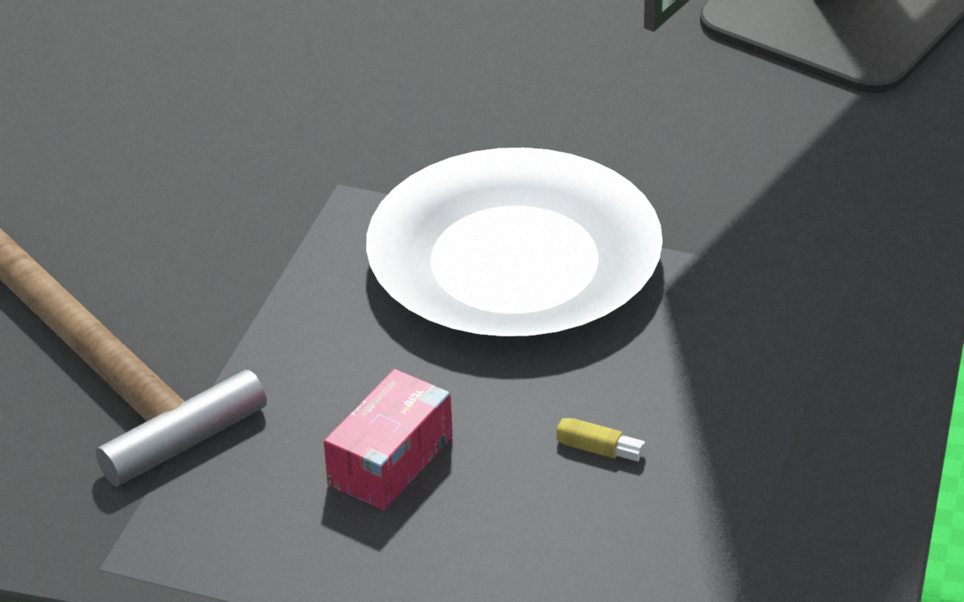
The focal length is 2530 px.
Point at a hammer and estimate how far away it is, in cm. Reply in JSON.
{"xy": [129, 377], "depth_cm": 159.9}
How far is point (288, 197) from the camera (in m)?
1.77
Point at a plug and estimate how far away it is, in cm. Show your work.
Position in the image: (598, 439)
Edge pixels: (557, 428), (642, 451)
Span in the image = √((642 - 557)² + (451 - 428)²) = 88 px
Real span ≈ 5.5 cm
Depth = focal length × real span / span in the image = 2530 × 5.5 / 88 = 158.1 cm
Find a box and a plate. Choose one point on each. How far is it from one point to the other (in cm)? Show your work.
Box: pixel (388, 439), depth ≈ 152.9 cm
Plate: pixel (514, 241), depth ≈ 172.2 cm
Difference across the image ≈ 14.6 cm
Depth difference = 172.2 - 152.9 = 19.3 cm
Total distance = √(difference across the image² + depth difference²) = √(14.6² + 19.3²) = 24.2 cm
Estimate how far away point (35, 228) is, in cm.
175.3
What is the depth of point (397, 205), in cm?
173.1
